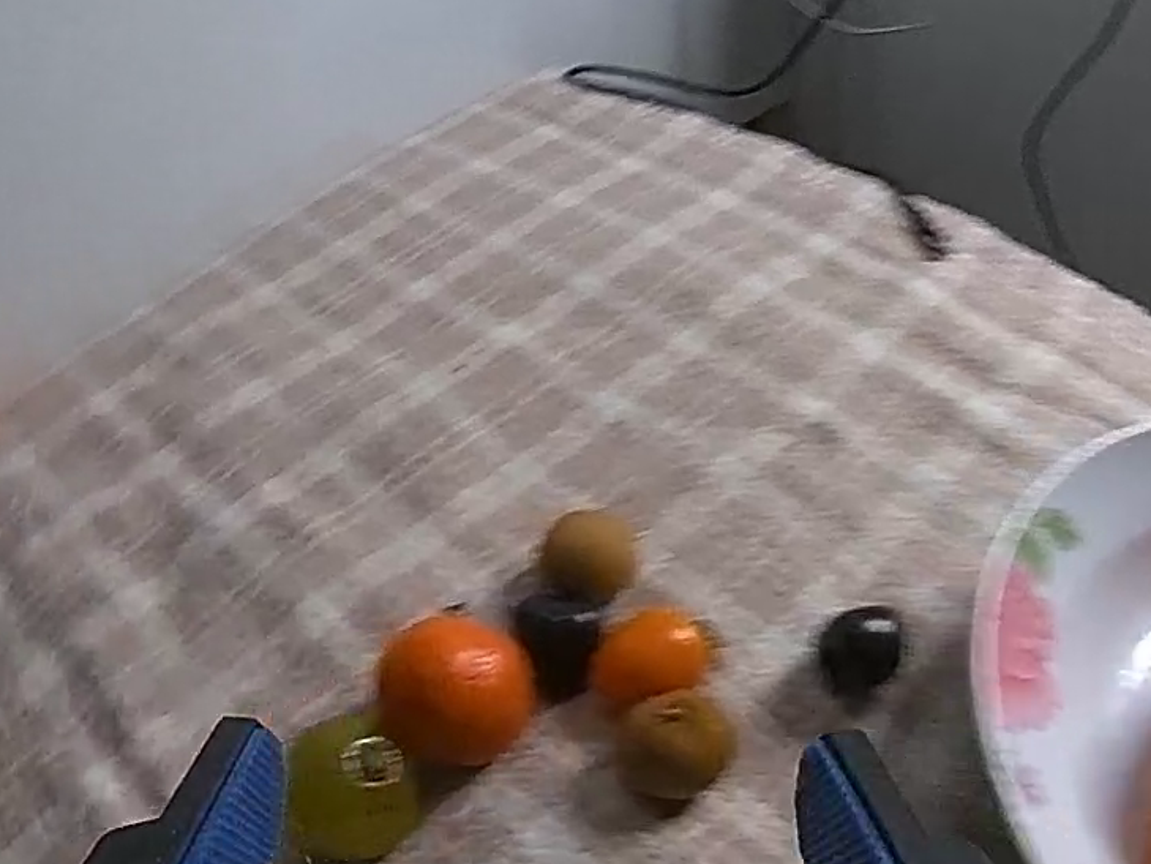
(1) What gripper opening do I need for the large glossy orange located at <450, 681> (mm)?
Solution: 36 millimetres.
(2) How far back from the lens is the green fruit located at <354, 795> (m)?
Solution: 0.207 metres.
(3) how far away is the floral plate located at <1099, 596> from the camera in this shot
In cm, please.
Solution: 22.2 centimetres.
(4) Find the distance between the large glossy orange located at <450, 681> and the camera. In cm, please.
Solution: 21.6 centimetres.
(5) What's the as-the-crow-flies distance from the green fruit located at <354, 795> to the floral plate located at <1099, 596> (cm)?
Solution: 19.2 centimetres.
